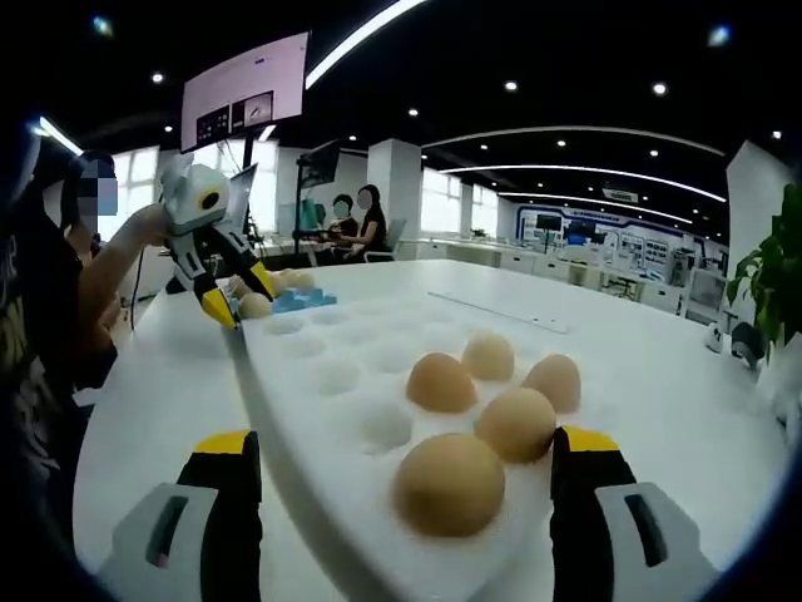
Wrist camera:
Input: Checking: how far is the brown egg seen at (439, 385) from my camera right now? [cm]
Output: 14.4 centimeters.
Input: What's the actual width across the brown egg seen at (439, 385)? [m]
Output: 0.042 meters.
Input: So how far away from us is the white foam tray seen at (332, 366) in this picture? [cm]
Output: 18.2 centimeters.
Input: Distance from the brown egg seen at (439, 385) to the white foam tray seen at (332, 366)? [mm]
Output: 81 millimeters.
